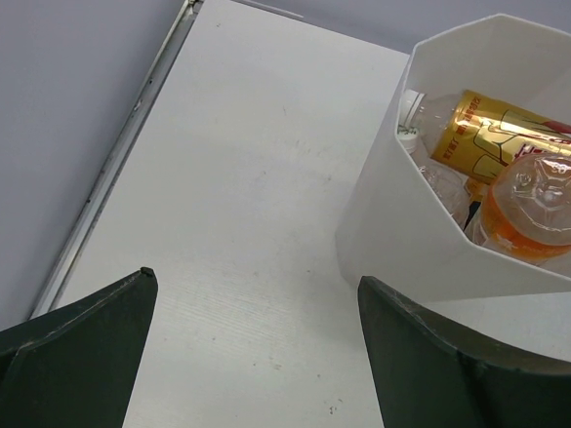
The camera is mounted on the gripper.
How far ahead of the fingertips, along the gripper's axis, is the white cap at [412, 97] (cm)? Answer in a sentence. Depth-wise, along the approach, the white cap at [412, 97] lies in front of the fingers by 21.4 cm.
Find the left/right offset of the white cap at [412, 97] relative to the tips of the gripper. Measure in cm. Answer in a sentence. The side-to-side move that centers the gripper on the white cap at [412, 97] is 12.3 cm right.
